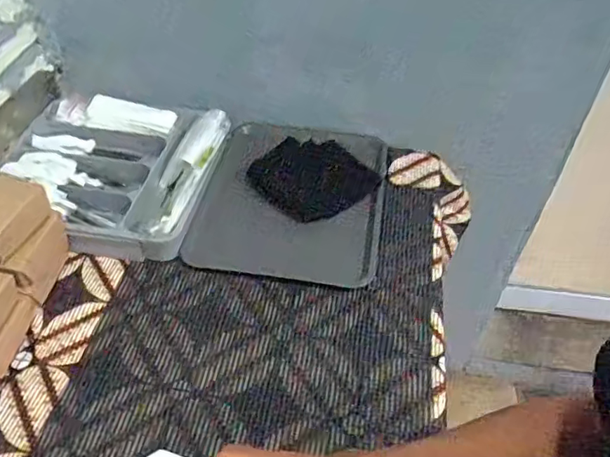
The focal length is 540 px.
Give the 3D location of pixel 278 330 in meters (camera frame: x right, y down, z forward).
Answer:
(-0.036, 0.134, 0.707)

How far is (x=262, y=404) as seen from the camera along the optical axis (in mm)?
633

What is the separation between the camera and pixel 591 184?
1429 millimetres

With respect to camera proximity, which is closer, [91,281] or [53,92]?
[91,281]

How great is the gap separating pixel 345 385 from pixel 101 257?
41.1 cm

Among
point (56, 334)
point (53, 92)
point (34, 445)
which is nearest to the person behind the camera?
point (34, 445)

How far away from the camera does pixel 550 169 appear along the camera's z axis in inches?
45.00

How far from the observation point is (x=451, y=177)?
41.04 inches

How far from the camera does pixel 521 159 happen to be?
1089 mm

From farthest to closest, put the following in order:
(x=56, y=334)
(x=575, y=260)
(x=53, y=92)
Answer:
(x=575, y=260), (x=53, y=92), (x=56, y=334)

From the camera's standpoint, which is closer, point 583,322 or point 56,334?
point 56,334

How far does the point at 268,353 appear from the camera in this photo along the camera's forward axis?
2.244 ft

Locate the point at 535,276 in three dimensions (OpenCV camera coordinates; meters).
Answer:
(0.704, 0.148, 1.673)

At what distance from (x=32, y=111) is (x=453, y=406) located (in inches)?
55.50

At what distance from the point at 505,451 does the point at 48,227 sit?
0.601 m

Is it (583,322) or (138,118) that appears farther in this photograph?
(583,322)

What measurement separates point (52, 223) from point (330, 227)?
448mm

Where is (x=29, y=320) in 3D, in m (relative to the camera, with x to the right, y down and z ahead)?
(-0.366, 0.122, 0.696)

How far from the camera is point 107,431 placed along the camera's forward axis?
23.81 inches

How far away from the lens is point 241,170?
88.6 cm

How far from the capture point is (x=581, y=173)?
1.397 m

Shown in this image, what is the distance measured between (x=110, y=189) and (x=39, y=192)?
0.180 m

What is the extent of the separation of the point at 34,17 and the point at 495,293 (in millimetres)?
1235
